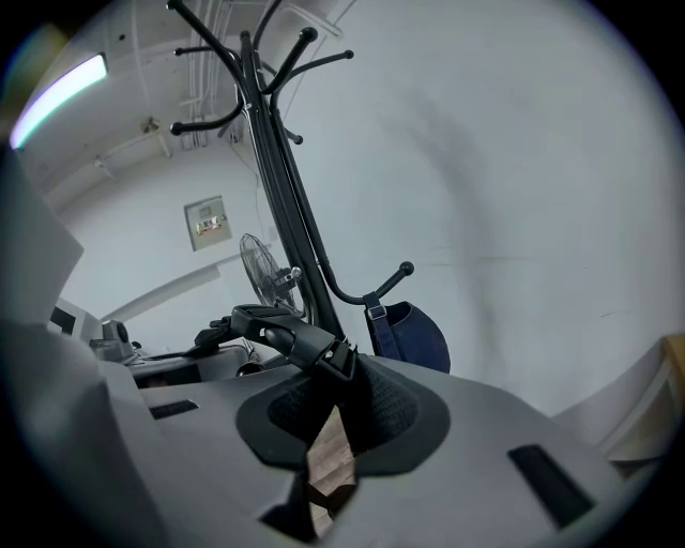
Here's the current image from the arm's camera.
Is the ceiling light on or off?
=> The ceiling light is on.
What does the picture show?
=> A fisheye view of a white-walled room with a black coat stand holding a dark blue fabric item, a fan behind it, and a grey and black gripper in the foreground.
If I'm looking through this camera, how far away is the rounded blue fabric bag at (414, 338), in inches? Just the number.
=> 8.0
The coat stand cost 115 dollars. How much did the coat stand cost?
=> The coat stand cost 115 dollars.
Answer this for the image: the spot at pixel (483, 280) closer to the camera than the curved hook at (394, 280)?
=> Nope
